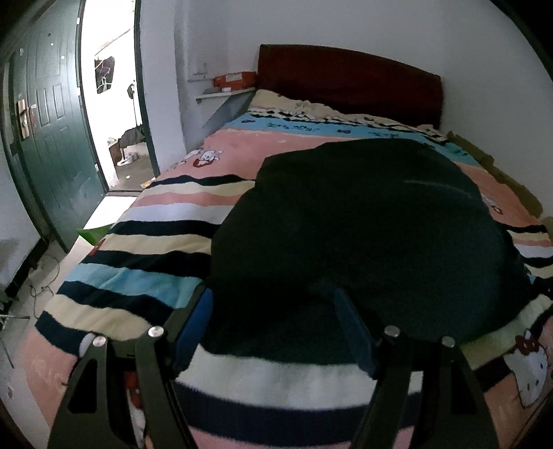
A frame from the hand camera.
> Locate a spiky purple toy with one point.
Not visible
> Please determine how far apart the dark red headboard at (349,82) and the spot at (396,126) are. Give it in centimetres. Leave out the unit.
46.3
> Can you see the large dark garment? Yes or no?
Yes
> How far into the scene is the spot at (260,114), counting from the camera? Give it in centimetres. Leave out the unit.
113.1
